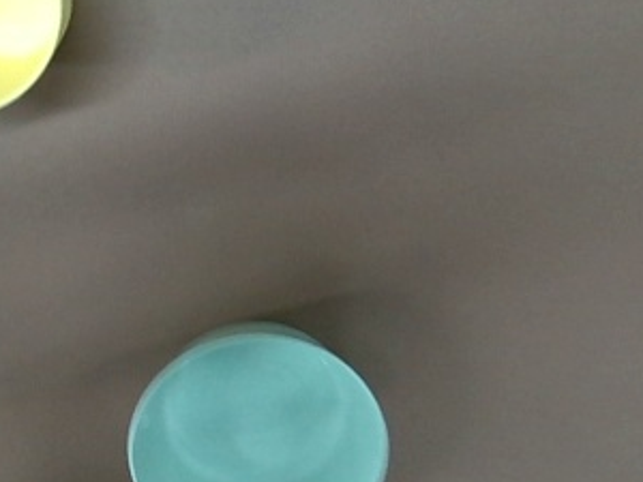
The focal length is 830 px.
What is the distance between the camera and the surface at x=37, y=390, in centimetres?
40 centimetres
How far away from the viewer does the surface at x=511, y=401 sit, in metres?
0.44 metres
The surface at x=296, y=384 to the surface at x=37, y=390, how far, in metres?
0.13 metres
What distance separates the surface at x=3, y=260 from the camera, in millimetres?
383 millimetres
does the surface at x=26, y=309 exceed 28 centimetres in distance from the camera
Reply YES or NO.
YES
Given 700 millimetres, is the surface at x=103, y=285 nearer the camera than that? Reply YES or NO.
YES
